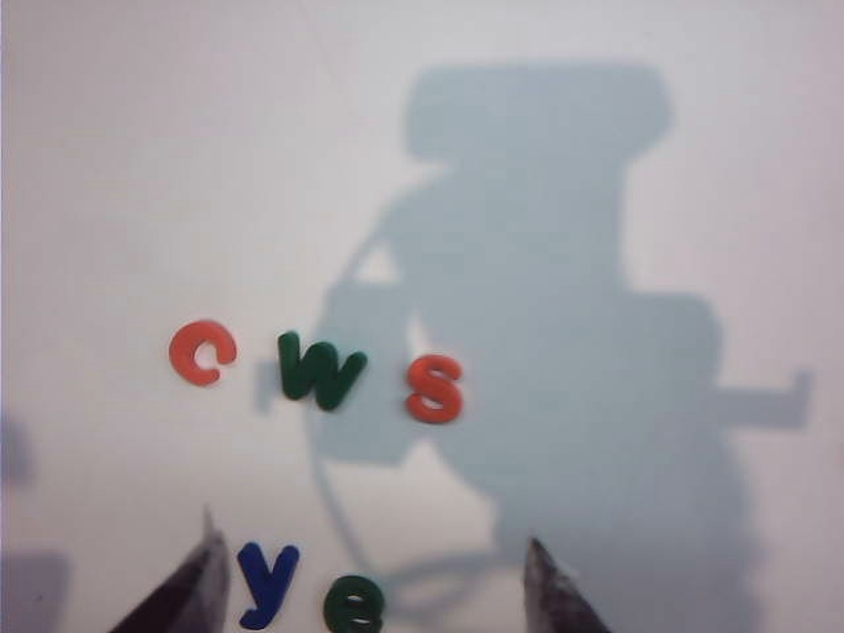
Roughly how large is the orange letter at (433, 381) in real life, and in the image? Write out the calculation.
Actual span ~ 2.4 cm
Edges: (433, 355), (433, 422)
Span in the image = 422 - 355 = 67 px
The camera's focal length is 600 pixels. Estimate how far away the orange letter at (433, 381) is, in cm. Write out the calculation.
Depth = focal length * actual span / span in the image = 600 * 2.4 / 67 = 21.5 cm
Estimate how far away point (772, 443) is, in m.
0.198
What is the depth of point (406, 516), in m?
0.220
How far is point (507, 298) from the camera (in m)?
0.208
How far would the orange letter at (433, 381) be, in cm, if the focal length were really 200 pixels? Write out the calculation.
Depth = focal length * actual span / span in the image = 200 * 2.4 / 67 = 7.2 cm
